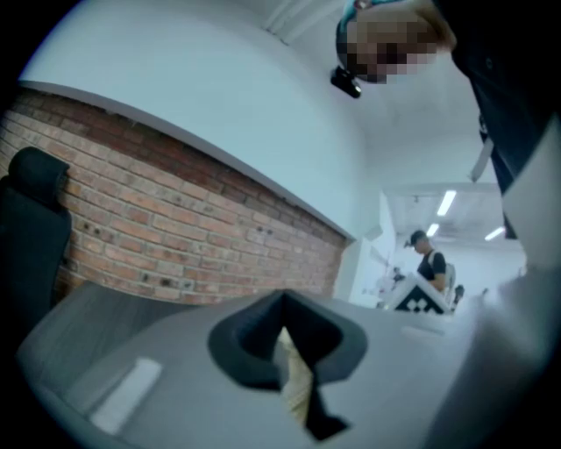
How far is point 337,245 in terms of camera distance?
1294mm

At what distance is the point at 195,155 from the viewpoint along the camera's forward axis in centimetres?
47.5

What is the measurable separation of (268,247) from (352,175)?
43.91 inches

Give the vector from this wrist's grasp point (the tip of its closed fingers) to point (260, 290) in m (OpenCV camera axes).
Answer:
(-0.133, 0.332, 0.617)

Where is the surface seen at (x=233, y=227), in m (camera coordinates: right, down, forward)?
(-0.234, 0.010, 0.616)

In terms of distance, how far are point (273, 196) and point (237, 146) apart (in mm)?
353

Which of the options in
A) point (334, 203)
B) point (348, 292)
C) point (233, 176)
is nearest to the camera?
point (233, 176)

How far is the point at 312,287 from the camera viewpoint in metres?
1.06

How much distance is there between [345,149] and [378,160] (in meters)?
0.77

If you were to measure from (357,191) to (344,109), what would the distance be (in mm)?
1036

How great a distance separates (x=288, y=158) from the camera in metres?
0.65

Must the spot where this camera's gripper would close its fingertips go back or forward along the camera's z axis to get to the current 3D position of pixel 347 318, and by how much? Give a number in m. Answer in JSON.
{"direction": "back", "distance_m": 0.056}

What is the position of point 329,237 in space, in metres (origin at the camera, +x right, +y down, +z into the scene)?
(0.438, 0.108, 1.181)

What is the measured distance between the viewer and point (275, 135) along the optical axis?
58.6 cm

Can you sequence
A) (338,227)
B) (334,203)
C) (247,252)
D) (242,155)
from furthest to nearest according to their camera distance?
1. (338,227)
2. (334,203)
3. (247,252)
4. (242,155)

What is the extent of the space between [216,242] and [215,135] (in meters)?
0.45

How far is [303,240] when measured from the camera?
37.35 inches

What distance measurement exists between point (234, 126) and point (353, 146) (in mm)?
1377

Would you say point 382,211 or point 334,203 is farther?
point 382,211

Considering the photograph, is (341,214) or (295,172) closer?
(295,172)

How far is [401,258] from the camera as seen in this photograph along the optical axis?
4.28 meters

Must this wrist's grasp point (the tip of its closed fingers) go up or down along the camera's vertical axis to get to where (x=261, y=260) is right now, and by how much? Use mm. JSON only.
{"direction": "down", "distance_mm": 147}

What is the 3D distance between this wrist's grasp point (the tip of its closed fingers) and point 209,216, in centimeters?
55.1

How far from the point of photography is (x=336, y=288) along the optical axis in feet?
4.36

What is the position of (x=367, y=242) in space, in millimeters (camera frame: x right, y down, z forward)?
(1029, 203, 1415)

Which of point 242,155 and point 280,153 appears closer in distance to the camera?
point 242,155

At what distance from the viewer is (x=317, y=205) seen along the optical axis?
0.82 meters
